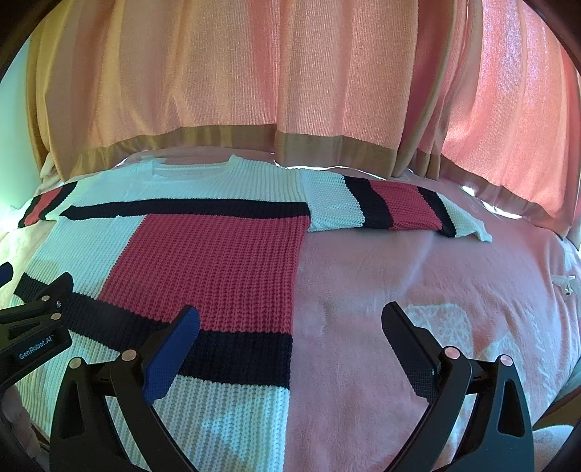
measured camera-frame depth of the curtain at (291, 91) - 34 cm
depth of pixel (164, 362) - 7 cm
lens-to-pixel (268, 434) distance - 12 cm
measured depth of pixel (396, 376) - 17 cm
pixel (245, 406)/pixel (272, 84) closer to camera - pixel (245, 406)
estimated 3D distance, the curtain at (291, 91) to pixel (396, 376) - 45 cm
